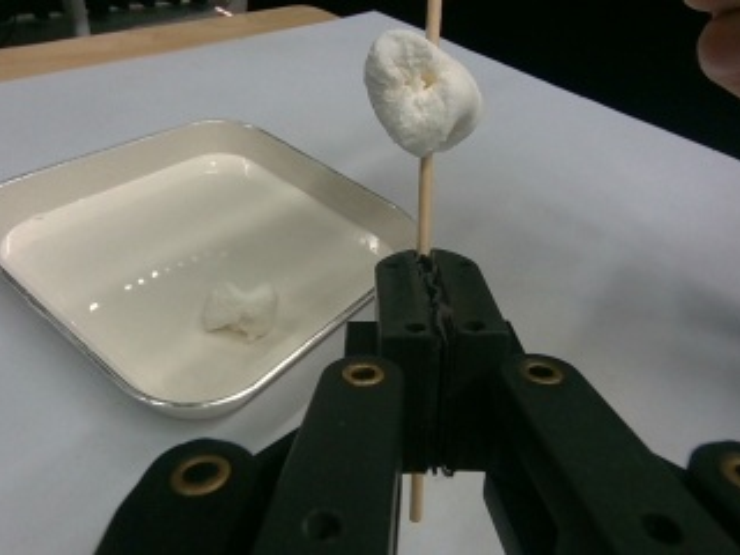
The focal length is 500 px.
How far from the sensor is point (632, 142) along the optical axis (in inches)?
16.61

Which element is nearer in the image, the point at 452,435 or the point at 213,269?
the point at 452,435

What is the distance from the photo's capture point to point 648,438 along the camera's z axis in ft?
0.655

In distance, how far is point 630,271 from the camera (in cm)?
28.2

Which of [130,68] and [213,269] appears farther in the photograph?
[130,68]

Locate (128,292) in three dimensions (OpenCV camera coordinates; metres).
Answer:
(-0.098, 0.006, 0.204)

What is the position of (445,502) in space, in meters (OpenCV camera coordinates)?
(0.025, 0.075, 0.165)

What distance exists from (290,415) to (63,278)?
4.34 inches

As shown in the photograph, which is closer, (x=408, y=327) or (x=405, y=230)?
(x=408, y=327)

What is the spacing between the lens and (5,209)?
21.3 cm

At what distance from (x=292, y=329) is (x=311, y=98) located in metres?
0.227

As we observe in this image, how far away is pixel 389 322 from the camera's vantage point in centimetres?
8.4

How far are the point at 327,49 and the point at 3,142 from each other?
0.904ft

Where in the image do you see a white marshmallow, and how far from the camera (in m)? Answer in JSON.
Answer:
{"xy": [422, 95], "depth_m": 0.113}

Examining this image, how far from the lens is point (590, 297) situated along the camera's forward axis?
260 millimetres

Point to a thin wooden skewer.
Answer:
(422, 195)

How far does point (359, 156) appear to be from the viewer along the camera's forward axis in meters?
0.322

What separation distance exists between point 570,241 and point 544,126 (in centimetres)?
16.0

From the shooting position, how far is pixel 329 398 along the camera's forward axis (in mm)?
68
